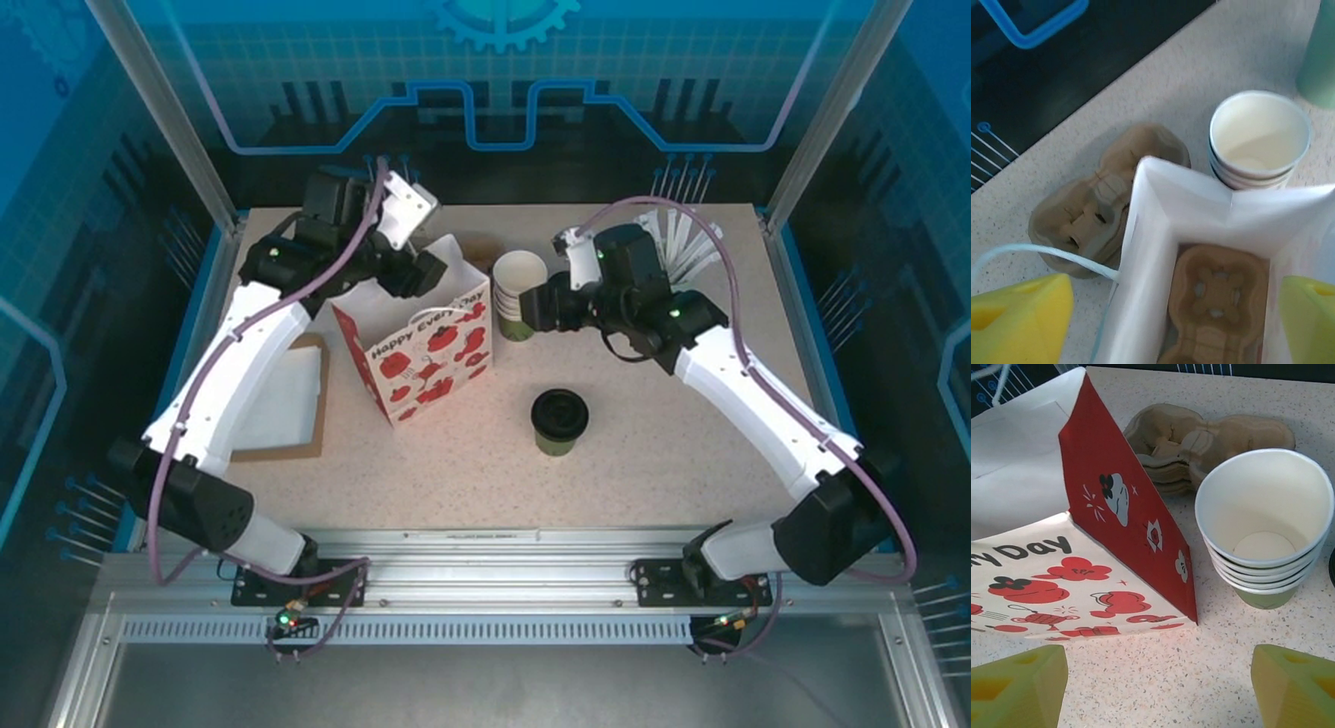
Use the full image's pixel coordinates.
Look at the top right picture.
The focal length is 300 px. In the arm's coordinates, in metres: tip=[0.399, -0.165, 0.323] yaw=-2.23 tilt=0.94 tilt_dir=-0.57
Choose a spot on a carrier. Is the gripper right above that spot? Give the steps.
Carrier: at (1216, 300)
Spot straight below the gripper: (1206, 319)
Gap right in the picture ~ 0.013 m
Gap up in the picture ~ 0.022 m
Picture right, in the arm's axes = (cos(yaw), sin(yaw)) = (cos(-2.23), sin(-2.23)) = (-0.612, -0.790)
Picture up, in the arm's axes = (-sin(yaw), cos(yaw)) = (0.790, -0.612)
Move = gap right * picture right + gap up * picture up = 0.013 * (-0.612, -0.790) + 0.022 * (0.790, -0.612) = (0.009, -0.024) m
Goal = tip + move = (0.399, -0.165) + (0.009, -0.024) = (0.408, -0.189) m
Distance to move = sqrt(0.009**2 + (-0.024)**2) = 0.026 m
Lined up (within 0.02 m)? 0.026 >= 0.02, so no
